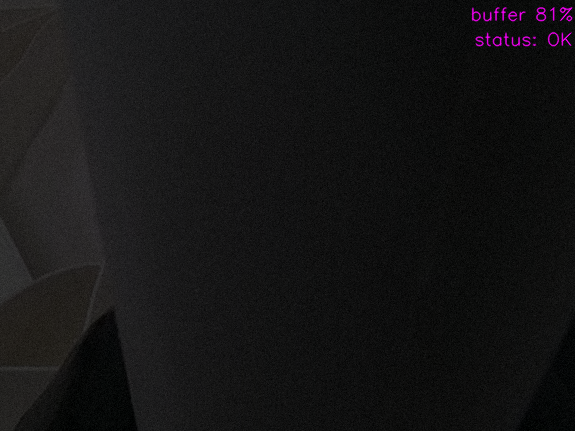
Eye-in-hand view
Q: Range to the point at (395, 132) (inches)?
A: About 1.8 inches
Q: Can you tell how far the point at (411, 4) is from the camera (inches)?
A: About 1.6 inches
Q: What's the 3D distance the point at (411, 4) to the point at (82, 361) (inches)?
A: About 2.0 inches
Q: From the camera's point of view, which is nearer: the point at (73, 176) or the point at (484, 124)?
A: The point at (484, 124)
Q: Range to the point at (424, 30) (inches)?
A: About 1.7 inches
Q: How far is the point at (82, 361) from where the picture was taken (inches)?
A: About 2.5 inches
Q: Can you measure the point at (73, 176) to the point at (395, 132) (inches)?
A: About 10.1 inches
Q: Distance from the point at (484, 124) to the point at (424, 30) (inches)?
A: About 0.3 inches
